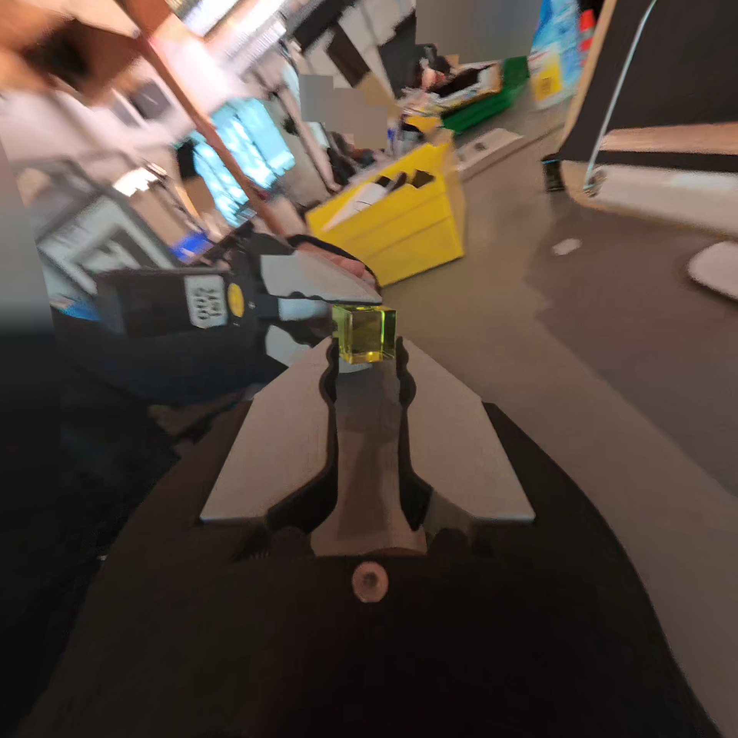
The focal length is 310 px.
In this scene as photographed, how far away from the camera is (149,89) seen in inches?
184.19

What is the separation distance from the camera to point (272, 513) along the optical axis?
6.4cm

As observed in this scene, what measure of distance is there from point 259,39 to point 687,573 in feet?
23.343

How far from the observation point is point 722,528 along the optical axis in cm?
11.7

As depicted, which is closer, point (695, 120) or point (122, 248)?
point (695, 120)

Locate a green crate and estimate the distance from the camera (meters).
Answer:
(491, 92), 0.808 meters

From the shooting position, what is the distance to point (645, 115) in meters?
0.144

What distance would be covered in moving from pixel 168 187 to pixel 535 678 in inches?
101.17

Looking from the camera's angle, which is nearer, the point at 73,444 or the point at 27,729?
the point at 27,729

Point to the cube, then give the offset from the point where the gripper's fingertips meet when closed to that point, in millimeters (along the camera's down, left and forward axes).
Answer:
[365,335], offset (-1, 1, -14)

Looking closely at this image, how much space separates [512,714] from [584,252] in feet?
1.055

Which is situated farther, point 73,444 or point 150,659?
point 73,444

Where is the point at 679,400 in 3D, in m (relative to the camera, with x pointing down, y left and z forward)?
(0.016, -0.155, 0.154)

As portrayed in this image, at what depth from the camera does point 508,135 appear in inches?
26.14

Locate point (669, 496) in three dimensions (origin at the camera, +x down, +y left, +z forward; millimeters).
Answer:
(54, -127, 131)

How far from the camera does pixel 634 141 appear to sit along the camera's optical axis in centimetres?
14.9

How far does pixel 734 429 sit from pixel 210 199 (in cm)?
275.9

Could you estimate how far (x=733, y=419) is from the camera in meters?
0.138

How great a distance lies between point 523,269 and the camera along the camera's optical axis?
11.68 inches

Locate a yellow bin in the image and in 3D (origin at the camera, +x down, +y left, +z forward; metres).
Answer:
(399,223), at (-0.166, -0.035, 0.355)
